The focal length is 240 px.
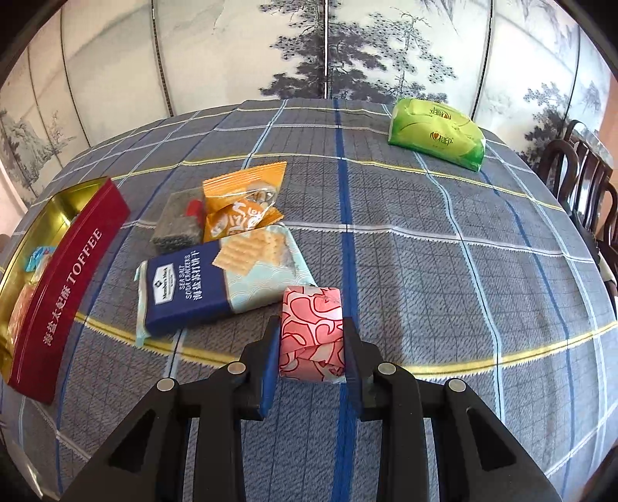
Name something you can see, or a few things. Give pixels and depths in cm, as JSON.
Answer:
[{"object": "green soft pack", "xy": [438, 133], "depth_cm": 23.6}, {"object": "round table", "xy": [443, 270], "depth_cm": 15.7}, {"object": "small pink-and-red patterned parcel", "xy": [313, 336], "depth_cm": 10.3}, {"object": "orange sachet", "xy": [241, 208], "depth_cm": 15.5}]

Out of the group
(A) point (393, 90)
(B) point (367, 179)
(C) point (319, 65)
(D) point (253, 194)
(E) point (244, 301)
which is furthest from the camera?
(A) point (393, 90)

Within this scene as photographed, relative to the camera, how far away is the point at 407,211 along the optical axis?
196mm

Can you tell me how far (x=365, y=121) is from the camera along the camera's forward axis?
1.095ft

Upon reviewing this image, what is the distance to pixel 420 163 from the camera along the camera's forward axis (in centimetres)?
25.3

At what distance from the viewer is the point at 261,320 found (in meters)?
0.137

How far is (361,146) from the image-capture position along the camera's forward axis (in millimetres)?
271

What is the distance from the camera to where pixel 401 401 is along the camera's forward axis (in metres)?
0.060

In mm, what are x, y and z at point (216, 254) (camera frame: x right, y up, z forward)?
(-61, 5, 147)

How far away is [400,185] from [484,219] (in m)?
0.097

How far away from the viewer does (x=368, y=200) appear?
205 millimetres

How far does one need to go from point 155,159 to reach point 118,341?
0.289m

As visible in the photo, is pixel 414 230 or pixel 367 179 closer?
pixel 414 230

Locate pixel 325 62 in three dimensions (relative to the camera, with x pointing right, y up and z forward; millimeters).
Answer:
(39, 507, 448)

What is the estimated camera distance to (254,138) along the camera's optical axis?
0.292 m

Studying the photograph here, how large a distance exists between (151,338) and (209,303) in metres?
0.054

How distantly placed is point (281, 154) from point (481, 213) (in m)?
0.233

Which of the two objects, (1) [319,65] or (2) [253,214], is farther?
(1) [319,65]
